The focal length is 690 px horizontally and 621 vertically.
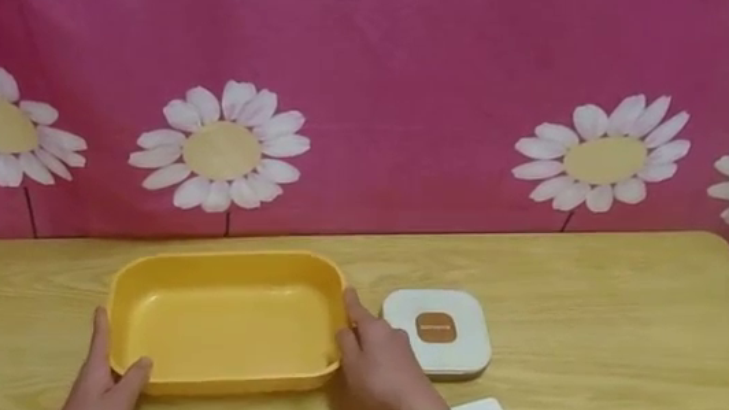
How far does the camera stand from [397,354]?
596 millimetres

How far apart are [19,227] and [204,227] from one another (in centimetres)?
21.7

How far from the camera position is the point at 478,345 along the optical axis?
2.362 ft

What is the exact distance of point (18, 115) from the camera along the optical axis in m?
0.62

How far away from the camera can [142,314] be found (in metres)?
0.71

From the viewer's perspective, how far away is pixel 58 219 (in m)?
0.75

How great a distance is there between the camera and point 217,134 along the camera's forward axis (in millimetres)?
681

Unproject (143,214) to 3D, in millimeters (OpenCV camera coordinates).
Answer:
(-249, 11, 750)

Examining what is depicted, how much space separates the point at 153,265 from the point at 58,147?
16.4 centimetres

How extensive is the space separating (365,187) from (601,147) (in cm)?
24.1

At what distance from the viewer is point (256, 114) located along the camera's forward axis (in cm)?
67.3

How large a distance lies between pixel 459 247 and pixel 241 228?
0.26m

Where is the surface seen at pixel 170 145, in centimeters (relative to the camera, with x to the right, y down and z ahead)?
(-19.5, -6.8, 67.6)

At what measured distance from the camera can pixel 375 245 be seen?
2.723 feet

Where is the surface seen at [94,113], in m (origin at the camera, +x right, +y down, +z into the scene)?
(-0.246, -0.094, 0.607)

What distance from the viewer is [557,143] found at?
0.75 meters

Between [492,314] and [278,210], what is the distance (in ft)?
0.89
